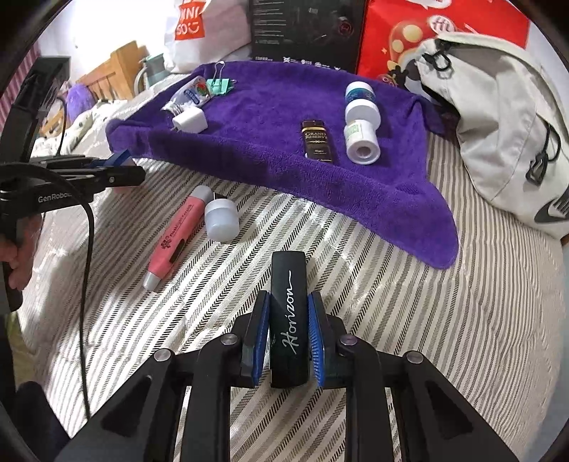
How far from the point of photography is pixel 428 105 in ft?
0.612

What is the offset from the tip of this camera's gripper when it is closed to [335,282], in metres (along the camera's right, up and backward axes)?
(0.028, 0.011, -0.004)

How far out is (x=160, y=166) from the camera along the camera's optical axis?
19.0 cm

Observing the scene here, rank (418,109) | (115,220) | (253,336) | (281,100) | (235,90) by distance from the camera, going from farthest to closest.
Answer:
(235,90)
(281,100)
(418,109)
(115,220)
(253,336)

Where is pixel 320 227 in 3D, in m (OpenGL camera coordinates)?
(0.022, 0.010, -0.153)

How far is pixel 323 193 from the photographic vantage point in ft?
0.471

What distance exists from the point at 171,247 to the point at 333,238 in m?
0.111

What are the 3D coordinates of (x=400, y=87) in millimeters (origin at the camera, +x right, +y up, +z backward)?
(163, 225, -229)

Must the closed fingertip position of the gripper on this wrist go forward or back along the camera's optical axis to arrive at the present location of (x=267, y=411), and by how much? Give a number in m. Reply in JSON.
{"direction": "back", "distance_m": 0.034}

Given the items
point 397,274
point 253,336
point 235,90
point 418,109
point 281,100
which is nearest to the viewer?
point 253,336

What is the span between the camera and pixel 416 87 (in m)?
0.212

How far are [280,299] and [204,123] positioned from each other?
0.657ft

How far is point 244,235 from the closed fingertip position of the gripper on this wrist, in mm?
56

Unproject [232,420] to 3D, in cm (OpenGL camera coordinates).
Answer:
(-3.2, -10.3, -9.2)

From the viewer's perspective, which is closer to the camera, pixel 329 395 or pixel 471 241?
pixel 329 395

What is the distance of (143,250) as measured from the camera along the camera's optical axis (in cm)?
14.5

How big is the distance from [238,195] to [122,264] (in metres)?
0.113

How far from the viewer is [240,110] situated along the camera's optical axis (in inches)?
8.79

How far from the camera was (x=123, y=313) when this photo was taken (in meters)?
0.120

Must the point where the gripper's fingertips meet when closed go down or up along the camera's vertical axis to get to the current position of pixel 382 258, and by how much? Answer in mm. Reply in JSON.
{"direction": "up", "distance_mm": 26}

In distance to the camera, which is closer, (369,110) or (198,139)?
(198,139)

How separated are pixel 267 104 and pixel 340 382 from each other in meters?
0.276

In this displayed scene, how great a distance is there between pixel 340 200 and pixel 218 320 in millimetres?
110

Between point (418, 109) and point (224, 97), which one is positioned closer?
point (418, 109)

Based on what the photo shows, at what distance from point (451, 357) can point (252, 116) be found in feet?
0.957

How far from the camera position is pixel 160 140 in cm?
16.6

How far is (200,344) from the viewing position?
0.376 ft
